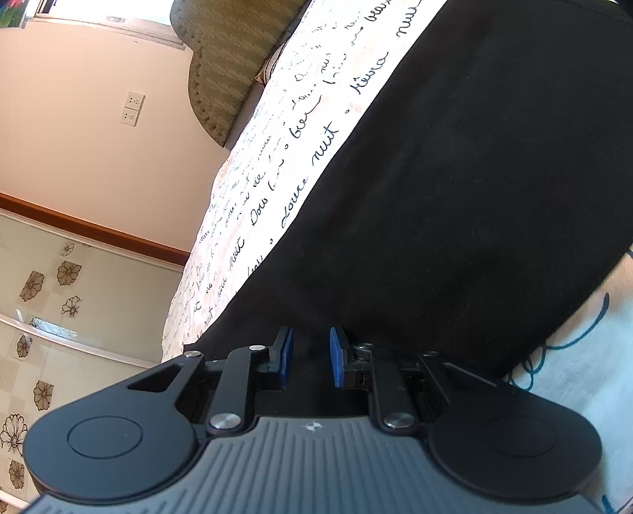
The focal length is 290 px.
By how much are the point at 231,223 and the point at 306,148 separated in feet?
0.689

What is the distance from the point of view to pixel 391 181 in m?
0.125

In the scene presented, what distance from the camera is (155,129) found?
49.43 inches

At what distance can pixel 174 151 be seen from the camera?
1.359 metres

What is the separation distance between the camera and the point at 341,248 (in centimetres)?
14.6

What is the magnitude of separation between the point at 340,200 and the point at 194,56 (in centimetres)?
141.6

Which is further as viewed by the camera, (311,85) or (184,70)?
(184,70)

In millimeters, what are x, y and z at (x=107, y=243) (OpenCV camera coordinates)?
(-1285, -163, 1526)

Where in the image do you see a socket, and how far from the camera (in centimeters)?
(134, 104), 113.8 centimeters

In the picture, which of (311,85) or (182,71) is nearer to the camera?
(311,85)

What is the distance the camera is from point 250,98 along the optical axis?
4.038 ft

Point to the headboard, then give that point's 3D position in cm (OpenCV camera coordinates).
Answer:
(234, 59), at (-36.5, -96.5, 108.4)

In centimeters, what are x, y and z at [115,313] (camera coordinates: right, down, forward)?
(-99.0, 21.9, 124.2)

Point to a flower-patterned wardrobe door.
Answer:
(40, 297)

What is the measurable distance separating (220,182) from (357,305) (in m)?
0.647

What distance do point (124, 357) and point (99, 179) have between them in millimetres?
1021

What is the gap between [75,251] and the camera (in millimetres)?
1341

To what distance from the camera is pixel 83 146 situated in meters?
1.178

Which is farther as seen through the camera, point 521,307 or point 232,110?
point 232,110

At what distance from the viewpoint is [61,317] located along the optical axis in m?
1.026
